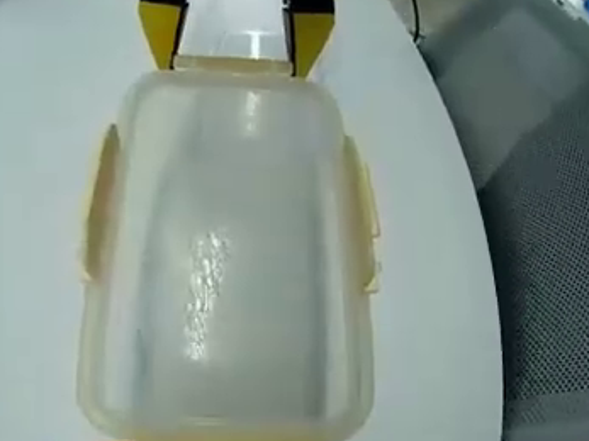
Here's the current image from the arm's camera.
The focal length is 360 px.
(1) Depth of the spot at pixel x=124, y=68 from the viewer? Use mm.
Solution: 302mm
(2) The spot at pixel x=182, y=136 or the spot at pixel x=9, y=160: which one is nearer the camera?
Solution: The spot at pixel x=182, y=136
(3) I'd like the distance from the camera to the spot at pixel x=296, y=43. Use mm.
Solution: 162mm
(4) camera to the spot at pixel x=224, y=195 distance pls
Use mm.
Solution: 172mm
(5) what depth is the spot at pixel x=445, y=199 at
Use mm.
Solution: 280mm
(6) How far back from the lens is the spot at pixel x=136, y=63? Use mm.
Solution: 307mm
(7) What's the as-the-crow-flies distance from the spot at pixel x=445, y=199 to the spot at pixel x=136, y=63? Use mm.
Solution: 306mm
